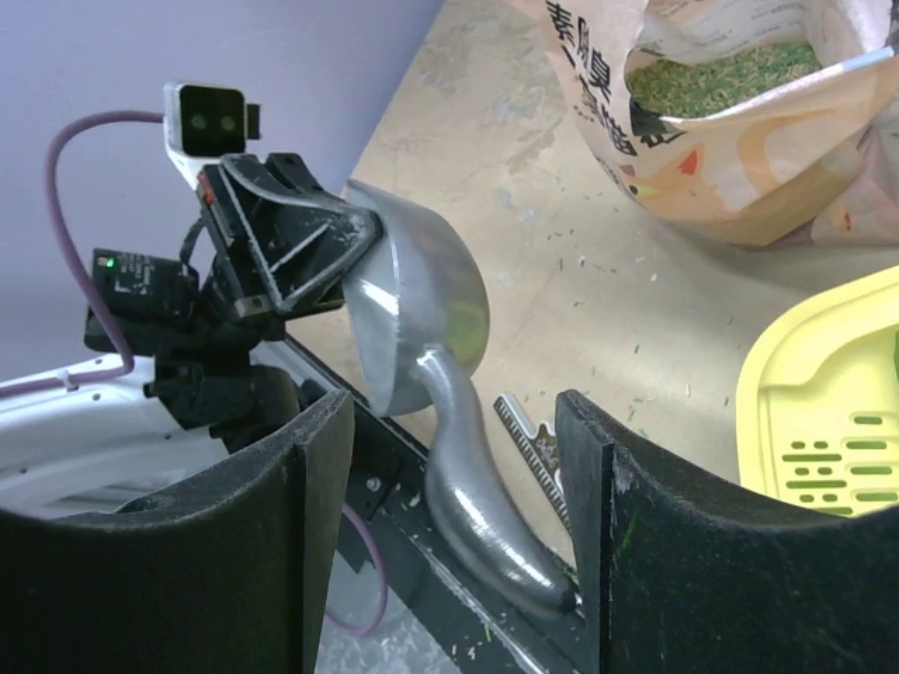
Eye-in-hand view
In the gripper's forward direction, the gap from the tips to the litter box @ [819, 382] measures 74 mm.
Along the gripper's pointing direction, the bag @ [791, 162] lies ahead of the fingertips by 176 mm.
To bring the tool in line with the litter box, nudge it right.
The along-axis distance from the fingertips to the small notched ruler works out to 140 mm.
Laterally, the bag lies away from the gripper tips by 179 mm to the right.
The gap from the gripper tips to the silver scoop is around 51 mm.
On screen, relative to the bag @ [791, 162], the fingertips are lower.
